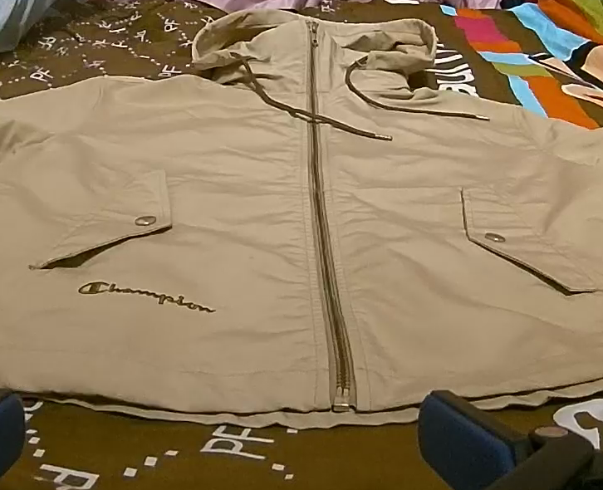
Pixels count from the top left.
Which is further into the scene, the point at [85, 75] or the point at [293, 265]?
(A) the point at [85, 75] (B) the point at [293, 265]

(A)

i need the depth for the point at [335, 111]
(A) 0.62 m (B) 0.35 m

(A)

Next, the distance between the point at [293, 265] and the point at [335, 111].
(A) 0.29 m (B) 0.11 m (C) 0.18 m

(A)

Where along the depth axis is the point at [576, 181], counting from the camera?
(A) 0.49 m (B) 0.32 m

(A)

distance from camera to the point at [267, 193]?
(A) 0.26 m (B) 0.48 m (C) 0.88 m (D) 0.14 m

(B)

